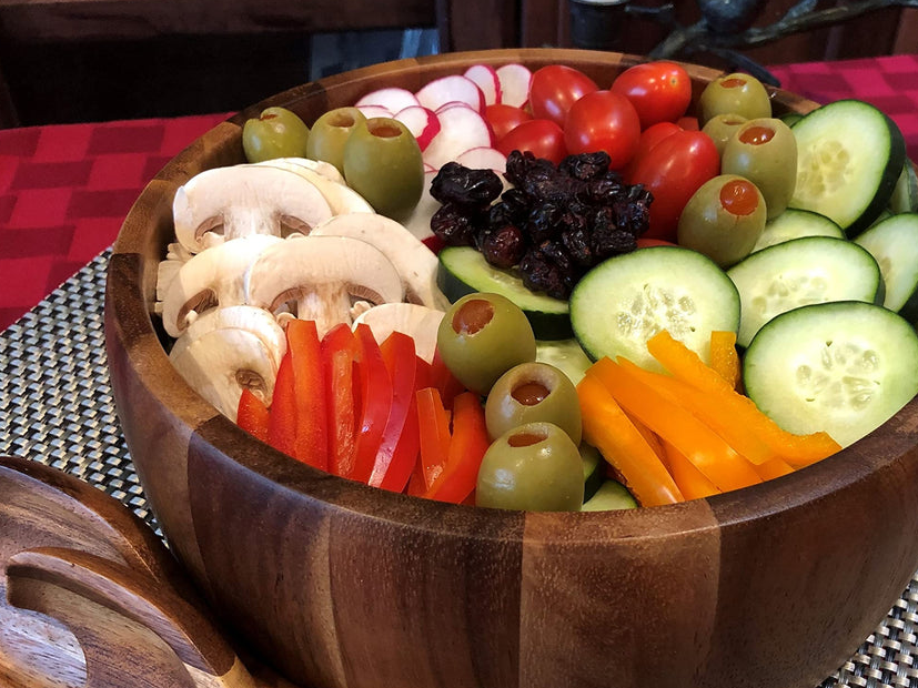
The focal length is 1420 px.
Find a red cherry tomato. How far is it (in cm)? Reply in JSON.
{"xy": [674, 176], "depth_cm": 46.2}
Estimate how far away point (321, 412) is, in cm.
38.3
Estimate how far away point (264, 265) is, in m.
0.418
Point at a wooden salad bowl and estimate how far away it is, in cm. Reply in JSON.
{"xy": [532, 583], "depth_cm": 32.7}
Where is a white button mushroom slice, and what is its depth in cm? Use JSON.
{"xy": [323, 279], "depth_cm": 42.5}
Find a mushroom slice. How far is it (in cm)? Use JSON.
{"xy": [245, 204], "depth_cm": 43.9}
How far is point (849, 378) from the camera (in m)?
0.399
